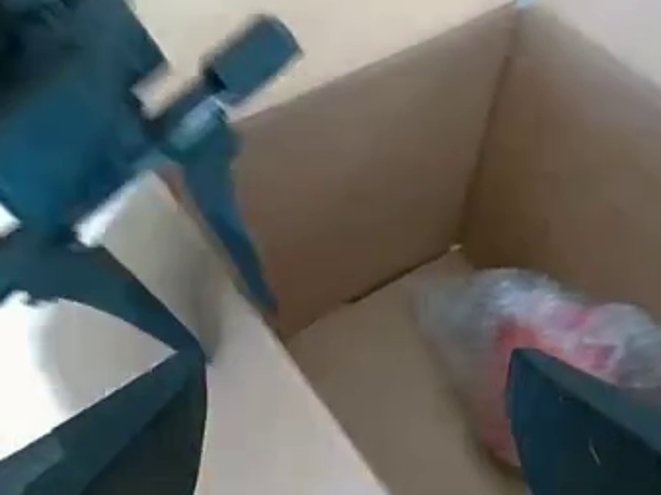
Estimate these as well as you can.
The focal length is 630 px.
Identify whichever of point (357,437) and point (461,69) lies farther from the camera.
point (357,437)

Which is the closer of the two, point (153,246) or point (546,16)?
point (153,246)

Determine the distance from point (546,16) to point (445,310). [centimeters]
24.1

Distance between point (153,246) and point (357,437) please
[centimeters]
28.9

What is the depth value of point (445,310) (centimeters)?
53.6

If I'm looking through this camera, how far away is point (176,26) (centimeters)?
36.4

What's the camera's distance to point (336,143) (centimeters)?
40.5

